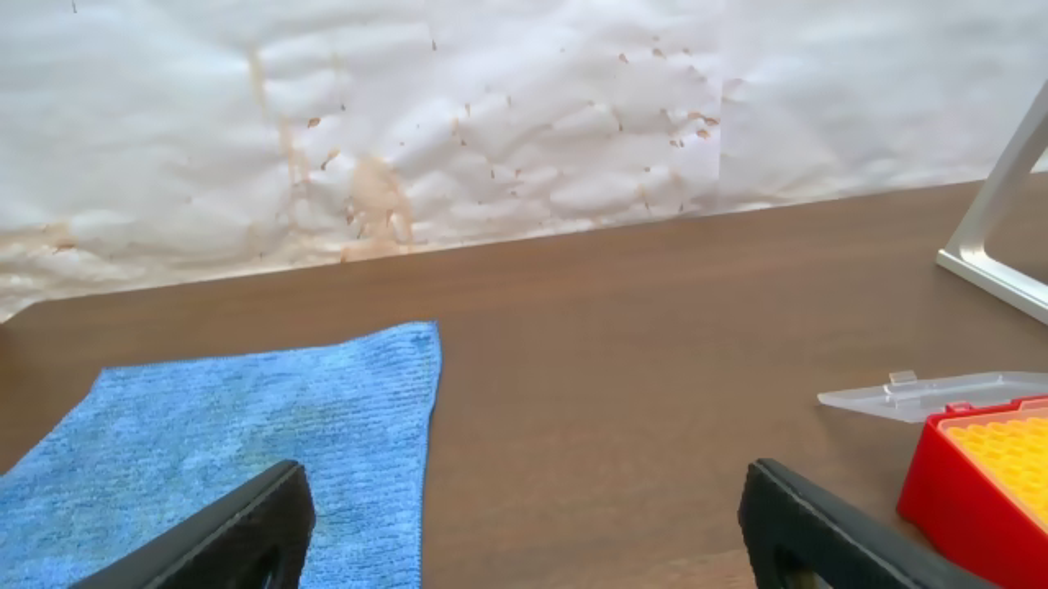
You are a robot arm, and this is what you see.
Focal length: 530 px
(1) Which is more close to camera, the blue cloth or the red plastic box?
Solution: the red plastic box
